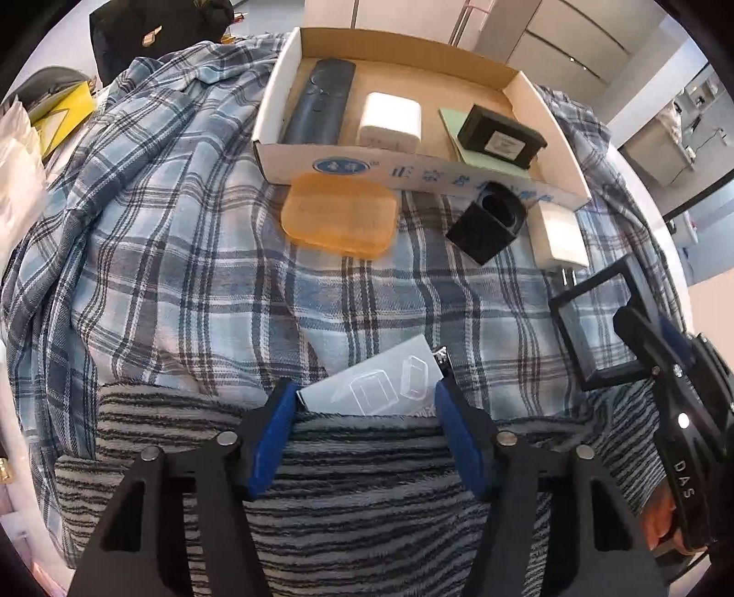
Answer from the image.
the depth at the small packet near (372,391), in m? Return JSON. -> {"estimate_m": 0.121}
What's the 3D distance the black cup-shaped holder near (486,223) to the black battery block near (500,136), in m? Return JSON. -> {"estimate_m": 0.090}
When you look at this picture and think about how far things are from the camera, which would you say is nearer, the point at (413,82) or the black battery block near (500,136)? Return JSON. -> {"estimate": "black battery block near (500,136)"}
What's the length of the vector from the dark remote near (319,104) to the striped cloth near (367,505), in m? Return JSON. -> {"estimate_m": 0.241}
Check whether the distance from the camera to the orange case near (340,216) exceeds 0.06 m. Return JSON. -> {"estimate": true}
Based on this photo, what's the distance between the plaid cloth near (184,276) and the orange case near (340,216), in m? Return JSON. -> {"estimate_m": 0.092}
From where this photo was taken, how far away is the striped cloth near (367,505), in m? Return JSON. -> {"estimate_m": 0.091}
Is the black cup-shaped holder near (486,223) more distant from the camera than 0.09 m? Return JSON. -> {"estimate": true}
